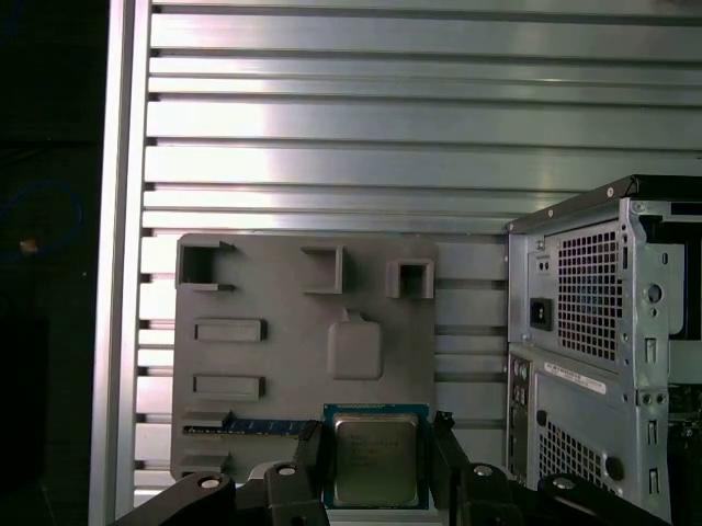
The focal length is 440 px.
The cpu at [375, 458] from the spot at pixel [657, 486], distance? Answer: My estimate is 5.8 inches.
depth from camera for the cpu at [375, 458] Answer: Looks like 5.9 inches.
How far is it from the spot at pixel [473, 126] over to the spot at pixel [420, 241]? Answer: That's roughly 4.4 inches.
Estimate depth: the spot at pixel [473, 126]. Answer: Close to 15.0 inches.
